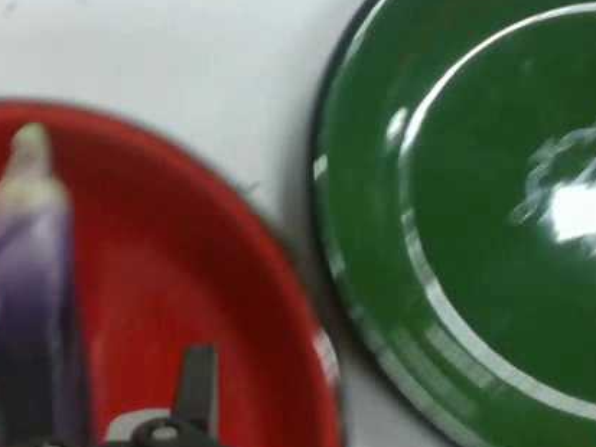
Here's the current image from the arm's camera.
From the viewpoint of this photo, the spot at (224, 5) is 13.6 inches away.
The spot at (272, 95) lies at a distance from the spot at (224, 5) of about 1.8 inches.
Relative to the camera, the spot at (33, 353) sits at a depth of 10.7 inches.
In this image, the depth of the spot at (272, 95) is roughly 13.1 inches.
The spot at (377, 85) appears at a camera distance of 12.1 inches.
From the viewpoint of this photo, the spot at (227, 374) is 11.6 inches away.
The spot at (163, 317) lies at roughly 11.9 inches from the camera.
